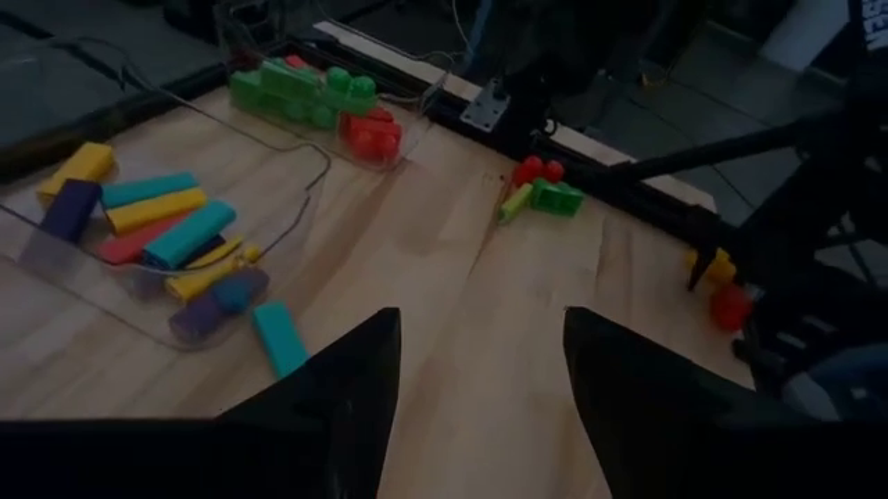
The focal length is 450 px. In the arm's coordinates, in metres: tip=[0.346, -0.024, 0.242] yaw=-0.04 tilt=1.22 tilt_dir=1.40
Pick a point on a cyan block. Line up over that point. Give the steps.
Cyan block: pixel (125, 193)
Where the gripper would land: below the image
Offset right in the image ≈ -0.232 m
Offset up in the image ≈ 0.254 m
Image right, in the arm's axes = (cos(yaw), sin(yaw)) = (cos(-0.04), sin(-0.04)) = (0.999, -0.040)
Image up, in the arm's axes = (-sin(yaw), cos(yaw)) = (0.040, 0.999)
Move = offset right · image right + offset up · image up = -0.232 · (0.999, -0.040) + 0.254 · (0.040, 0.999) = (-0.222, 0.263) m
Target = tip + move = (0.346, -0.024) + (-0.222, 0.263) = (0.124, 0.239) m
Distance to move = √((-0.222)² + 0.263²) = 0.344 m
Lined up already (within 0.02 m)? 0.344 ≥ 0.02, so no
